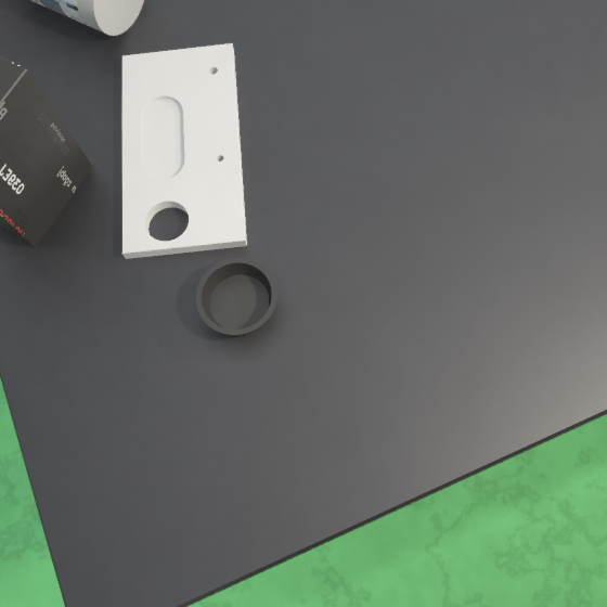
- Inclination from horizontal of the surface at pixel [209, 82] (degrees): 0
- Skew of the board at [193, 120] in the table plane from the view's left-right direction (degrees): 85
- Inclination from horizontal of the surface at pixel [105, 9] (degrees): 90
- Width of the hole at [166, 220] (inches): 1
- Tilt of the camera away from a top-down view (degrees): 20
